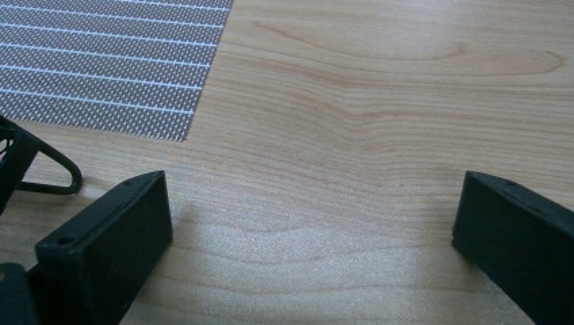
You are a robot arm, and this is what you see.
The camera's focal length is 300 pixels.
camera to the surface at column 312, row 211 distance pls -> 4.0 inches
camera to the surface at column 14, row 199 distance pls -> 4.0 inches
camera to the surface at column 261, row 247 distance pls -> 3.8 inches
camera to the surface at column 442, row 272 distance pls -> 3.6 inches
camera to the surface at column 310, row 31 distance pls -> 5.5 inches
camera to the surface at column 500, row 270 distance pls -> 2.7 inches
